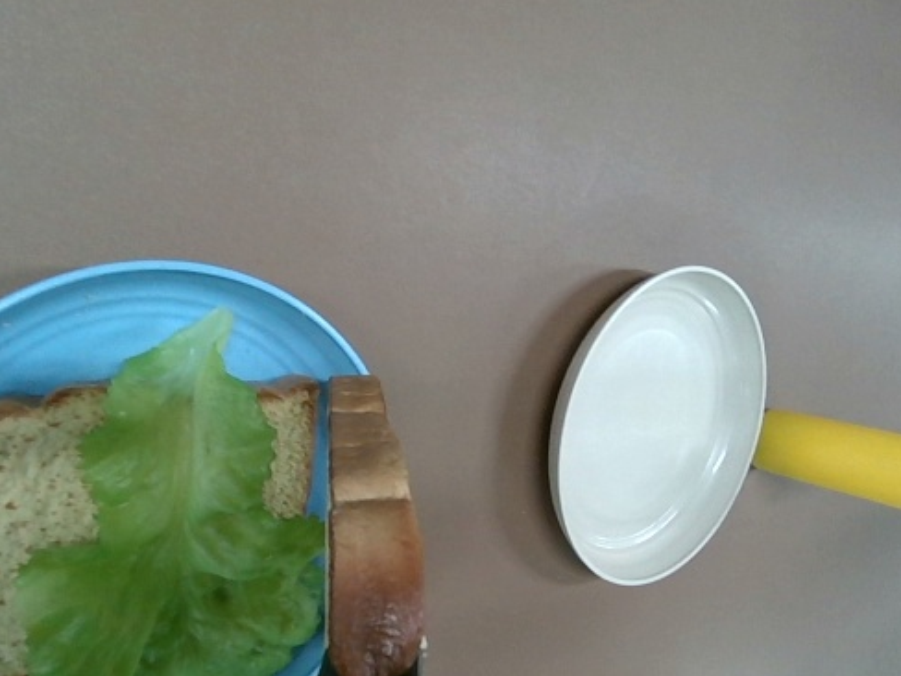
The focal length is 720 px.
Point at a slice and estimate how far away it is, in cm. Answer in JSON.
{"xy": [372, 560], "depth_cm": 14.1}
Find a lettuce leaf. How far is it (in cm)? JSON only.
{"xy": [180, 560], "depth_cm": 26.3}
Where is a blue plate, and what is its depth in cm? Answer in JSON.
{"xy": [41, 327], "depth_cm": 23.8}
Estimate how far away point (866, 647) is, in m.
0.799
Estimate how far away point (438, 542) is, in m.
0.381
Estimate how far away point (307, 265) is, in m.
0.301
